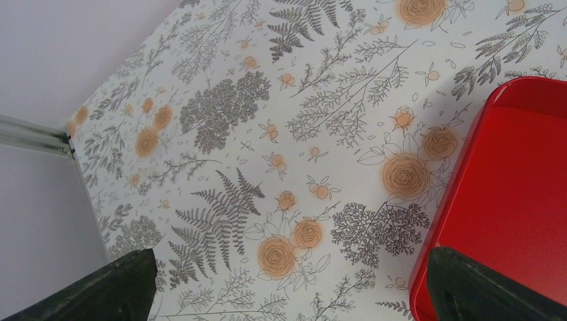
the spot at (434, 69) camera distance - 0.27 m
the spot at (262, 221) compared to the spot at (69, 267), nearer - the spot at (262, 221)
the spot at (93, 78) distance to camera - 0.45 m
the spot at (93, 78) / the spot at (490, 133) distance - 0.53 m
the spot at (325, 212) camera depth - 0.28 m
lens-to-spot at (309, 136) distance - 0.30 m
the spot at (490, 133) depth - 0.24 m
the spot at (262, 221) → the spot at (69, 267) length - 0.28 m
